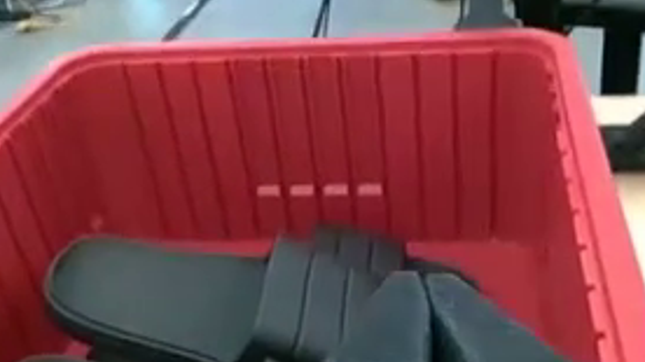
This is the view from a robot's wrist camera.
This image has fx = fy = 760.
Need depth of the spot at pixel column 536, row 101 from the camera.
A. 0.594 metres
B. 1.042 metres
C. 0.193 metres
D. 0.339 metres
A
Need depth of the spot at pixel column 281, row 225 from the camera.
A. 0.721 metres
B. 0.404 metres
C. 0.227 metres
A
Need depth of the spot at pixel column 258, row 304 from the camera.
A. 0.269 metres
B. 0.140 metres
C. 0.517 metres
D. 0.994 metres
C
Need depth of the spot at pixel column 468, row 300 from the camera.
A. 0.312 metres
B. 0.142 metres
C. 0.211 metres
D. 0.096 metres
D
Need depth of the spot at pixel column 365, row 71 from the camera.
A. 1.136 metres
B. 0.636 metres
B
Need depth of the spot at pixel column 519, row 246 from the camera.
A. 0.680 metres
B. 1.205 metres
A
